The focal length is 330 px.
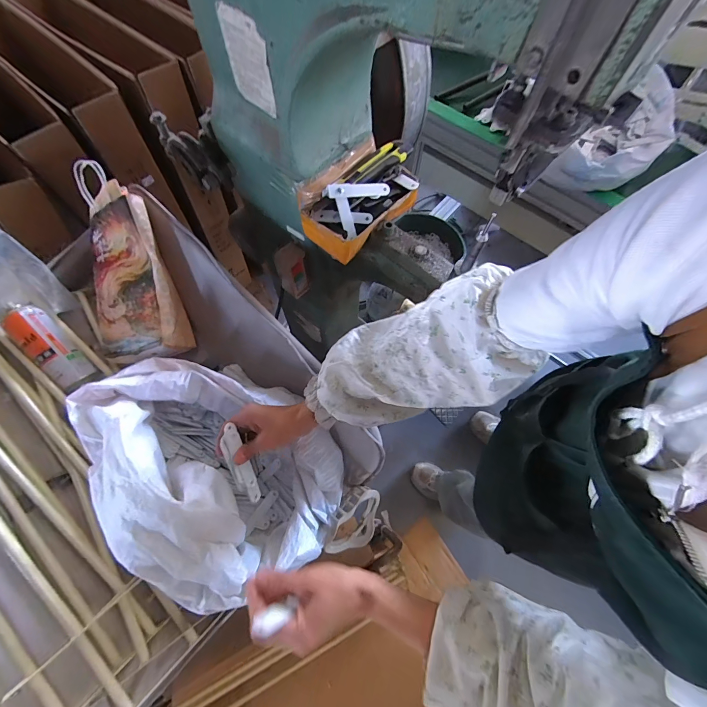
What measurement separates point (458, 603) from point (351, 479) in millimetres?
244

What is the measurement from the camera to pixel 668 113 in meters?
0.704

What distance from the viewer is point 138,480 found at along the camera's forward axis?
0.387 meters

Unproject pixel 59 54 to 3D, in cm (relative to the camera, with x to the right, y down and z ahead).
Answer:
(-76.2, -77.5, 86.2)

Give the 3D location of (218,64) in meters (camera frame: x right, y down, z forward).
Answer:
(-0.187, -0.399, 0.460)

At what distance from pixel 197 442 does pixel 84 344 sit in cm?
30.8

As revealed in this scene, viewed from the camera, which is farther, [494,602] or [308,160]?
[308,160]

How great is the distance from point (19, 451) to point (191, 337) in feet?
1.107

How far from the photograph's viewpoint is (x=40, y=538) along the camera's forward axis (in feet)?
1.699

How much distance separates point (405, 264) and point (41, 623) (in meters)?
0.745

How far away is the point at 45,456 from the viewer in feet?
1.929

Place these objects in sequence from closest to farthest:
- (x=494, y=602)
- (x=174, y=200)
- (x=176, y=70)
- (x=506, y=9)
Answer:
1. (x=506, y=9)
2. (x=494, y=602)
3. (x=176, y=70)
4. (x=174, y=200)

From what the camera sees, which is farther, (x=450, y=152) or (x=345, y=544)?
(x=450, y=152)

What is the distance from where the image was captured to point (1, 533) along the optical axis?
0.514m

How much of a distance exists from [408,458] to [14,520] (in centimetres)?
108.4

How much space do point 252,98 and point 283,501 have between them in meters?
0.622

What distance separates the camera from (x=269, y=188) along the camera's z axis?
55.3 centimetres

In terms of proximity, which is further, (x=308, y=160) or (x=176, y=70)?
(x=176, y=70)

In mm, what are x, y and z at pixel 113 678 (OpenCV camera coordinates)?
(-324, 439, 450)

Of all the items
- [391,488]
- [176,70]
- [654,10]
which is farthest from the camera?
[391,488]

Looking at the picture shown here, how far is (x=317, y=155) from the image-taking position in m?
0.480

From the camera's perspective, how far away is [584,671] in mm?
278

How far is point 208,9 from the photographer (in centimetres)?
39.8
